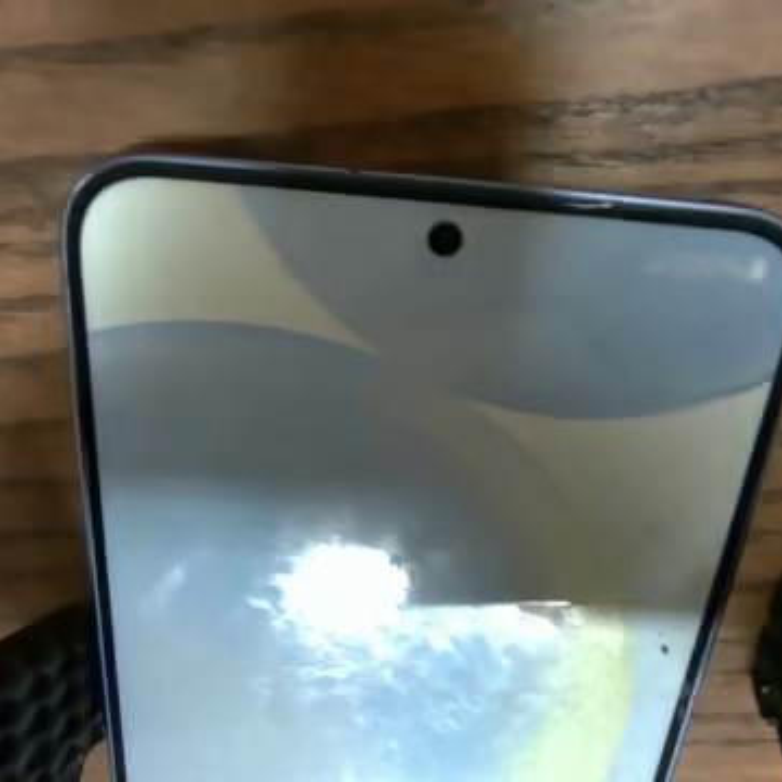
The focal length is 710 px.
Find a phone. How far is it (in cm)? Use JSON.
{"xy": [431, 379], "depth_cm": 7.9}
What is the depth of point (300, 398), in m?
0.080
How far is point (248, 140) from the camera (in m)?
0.073
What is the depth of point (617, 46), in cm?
7.0
